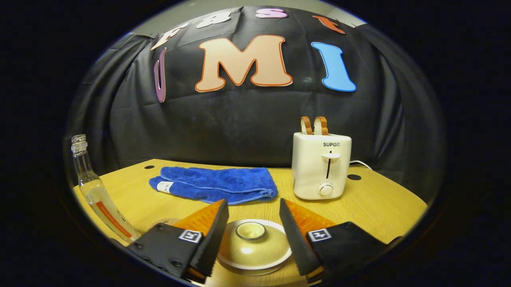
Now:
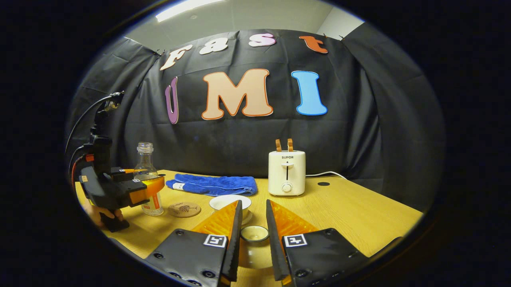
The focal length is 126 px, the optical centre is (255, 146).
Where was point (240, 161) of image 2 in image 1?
[248, 146]
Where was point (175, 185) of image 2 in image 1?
[159, 186]
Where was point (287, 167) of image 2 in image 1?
[330, 160]
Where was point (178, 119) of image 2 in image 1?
[165, 95]
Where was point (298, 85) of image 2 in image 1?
[321, 56]
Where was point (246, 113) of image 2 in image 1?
[256, 82]
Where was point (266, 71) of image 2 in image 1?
[281, 38]
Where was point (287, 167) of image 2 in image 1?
[329, 160]
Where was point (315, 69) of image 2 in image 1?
[337, 45]
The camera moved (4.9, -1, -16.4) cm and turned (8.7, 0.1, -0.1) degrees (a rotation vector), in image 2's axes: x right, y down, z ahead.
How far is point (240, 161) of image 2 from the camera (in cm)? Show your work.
Same point in image 1: (248, 146)
Lens distortion: small
Without the rotation = (248, 146) rotated by (-8.7, -0.1, 0.1) degrees = (248, 165)
Shift in x = 248 - 240 = 8 px, too small to triangulate
Depth ~ 64.8 cm
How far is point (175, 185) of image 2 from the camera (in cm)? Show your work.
Same point in image 1: (159, 186)
Lens distortion: too large to triangulate
Depth ~ 40.5 cm
